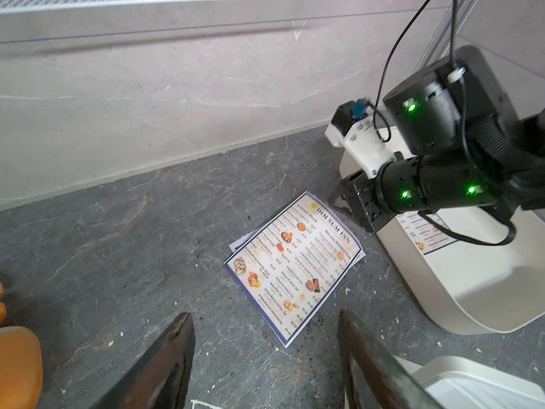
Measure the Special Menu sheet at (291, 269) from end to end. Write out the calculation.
Real span ≈ 21.1 cm
Edge pixels: (255, 303), (342, 223)
Span in the image = sqrt((342 - 255)^2 + (303 - 223)^2) = 118 px
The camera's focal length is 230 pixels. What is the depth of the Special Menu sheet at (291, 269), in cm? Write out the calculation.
Depth = focal length * real span / span in the image = 230 * 21.1 / 118 = 41.1 cm
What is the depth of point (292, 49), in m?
0.456
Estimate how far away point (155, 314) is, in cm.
32.4
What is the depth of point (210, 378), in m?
0.290
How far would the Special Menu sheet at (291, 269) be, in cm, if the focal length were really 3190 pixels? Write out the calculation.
Depth = focal length * real span / span in the image = 3190 * 21.1 / 118 = 570.4 cm
